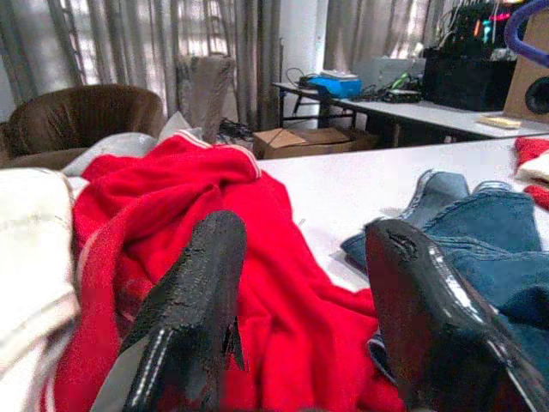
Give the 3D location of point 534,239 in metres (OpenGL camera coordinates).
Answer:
(0.263, -0.029, -0.350)

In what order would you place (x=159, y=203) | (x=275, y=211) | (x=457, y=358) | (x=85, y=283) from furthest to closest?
(x=275, y=211) > (x=159, y=203) > (x=85, y=283) > (x=457, y=358)

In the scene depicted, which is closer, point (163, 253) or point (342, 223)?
point (163, 253)

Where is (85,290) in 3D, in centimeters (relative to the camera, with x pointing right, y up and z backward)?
(-10.2, -4.3, -18.5)

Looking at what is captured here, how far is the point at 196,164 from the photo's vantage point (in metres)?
0.338

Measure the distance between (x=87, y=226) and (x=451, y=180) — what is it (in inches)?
14.19

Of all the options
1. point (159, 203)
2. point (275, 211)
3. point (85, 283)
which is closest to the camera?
point (85, 283)

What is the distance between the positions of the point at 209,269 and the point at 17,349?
13.7 centimetres

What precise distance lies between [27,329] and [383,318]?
0.162 meters

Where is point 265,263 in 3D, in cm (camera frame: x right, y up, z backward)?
(-0.8, -4.1, -26.8)

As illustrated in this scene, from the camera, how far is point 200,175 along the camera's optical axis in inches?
13.01

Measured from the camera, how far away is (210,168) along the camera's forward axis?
0.344 metres

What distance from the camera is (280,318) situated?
23.2 centimetres

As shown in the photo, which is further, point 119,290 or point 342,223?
point 342,223

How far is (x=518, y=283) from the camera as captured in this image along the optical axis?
248mm

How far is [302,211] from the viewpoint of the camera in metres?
0.453

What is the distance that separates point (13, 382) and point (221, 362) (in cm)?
12.4

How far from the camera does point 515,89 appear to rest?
1.114 metres

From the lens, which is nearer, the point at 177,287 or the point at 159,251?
the point at 177,287

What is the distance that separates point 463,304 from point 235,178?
0.303 meters

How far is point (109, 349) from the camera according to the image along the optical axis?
160 mm

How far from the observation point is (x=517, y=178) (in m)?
0.585

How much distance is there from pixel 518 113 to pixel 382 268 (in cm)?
132.3
